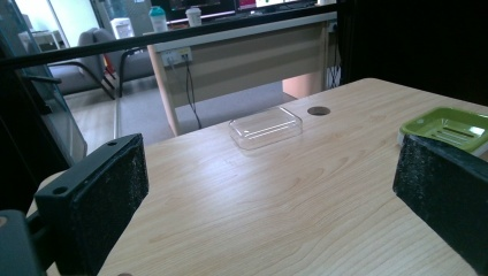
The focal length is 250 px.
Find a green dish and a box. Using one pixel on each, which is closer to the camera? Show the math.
Green dish: pixel (447, 125), depth ≈ 41.9 cm
Box: pixel (265, 125), depth ≈ 49.2 cm
Depths: 41.9 < 49.2
Answer: green dish
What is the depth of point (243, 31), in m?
1.53
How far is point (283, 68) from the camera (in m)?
1.78
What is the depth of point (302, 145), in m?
0.44
